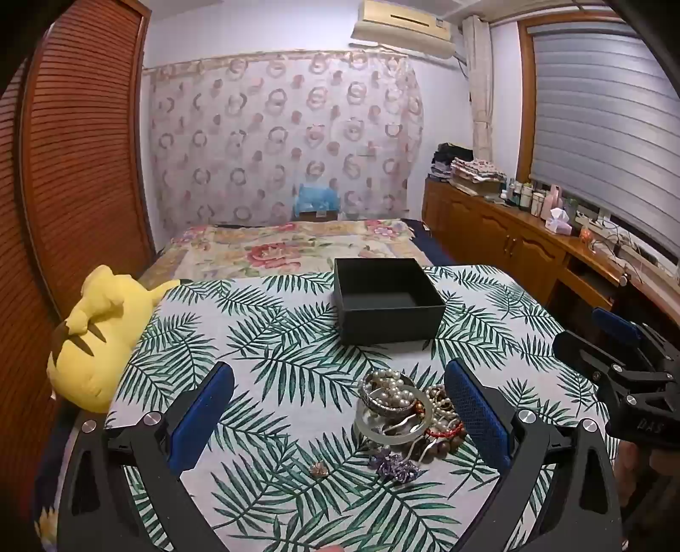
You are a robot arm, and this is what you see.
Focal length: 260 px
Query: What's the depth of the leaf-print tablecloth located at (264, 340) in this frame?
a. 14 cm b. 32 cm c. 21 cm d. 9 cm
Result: b
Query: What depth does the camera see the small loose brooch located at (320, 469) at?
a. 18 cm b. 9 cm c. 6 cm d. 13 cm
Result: a
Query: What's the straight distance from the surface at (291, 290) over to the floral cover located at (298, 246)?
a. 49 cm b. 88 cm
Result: b
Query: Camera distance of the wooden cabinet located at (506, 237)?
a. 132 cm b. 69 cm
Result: a
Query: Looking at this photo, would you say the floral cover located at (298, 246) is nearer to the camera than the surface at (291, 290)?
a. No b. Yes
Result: a
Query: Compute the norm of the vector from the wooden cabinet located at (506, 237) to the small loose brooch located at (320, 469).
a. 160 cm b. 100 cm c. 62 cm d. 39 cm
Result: a
